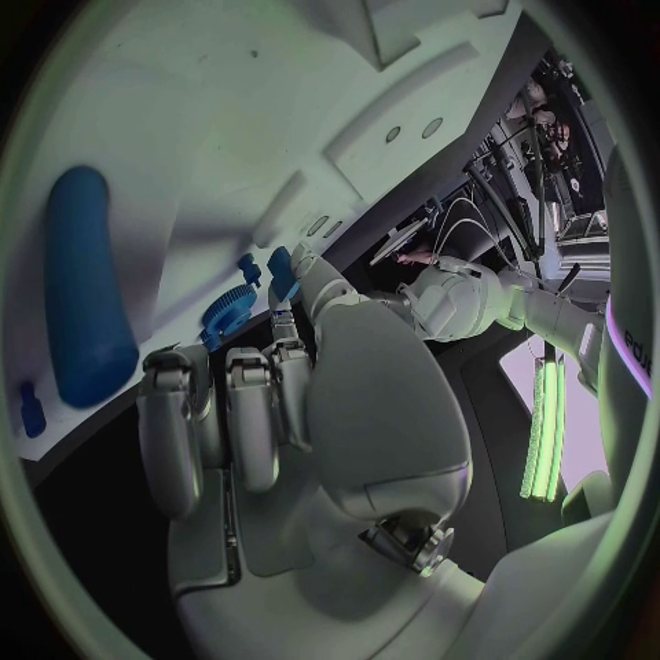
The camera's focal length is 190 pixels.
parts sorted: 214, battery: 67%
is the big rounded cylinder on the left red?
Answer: no, it's blue
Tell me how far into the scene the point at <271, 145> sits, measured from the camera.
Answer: The z-distance from the camera to the point at <271, 145> is 61mm.
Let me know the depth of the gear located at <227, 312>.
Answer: In this image, the depth of the gear located at <227, 312> is roughly 161mm.
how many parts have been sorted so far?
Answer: 214 parts
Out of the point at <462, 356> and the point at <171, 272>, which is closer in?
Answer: The point at <462, 356> and the point at <171, 272> differ in depth, and the closer of them is the point at <171, 272>.
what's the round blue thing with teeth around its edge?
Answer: a gear
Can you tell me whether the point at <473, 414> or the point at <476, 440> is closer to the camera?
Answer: Of the point at <473, 414> and the point at <476, 440>, the camera is closer to the point at <476, 440>.
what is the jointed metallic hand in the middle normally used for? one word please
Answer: grasping
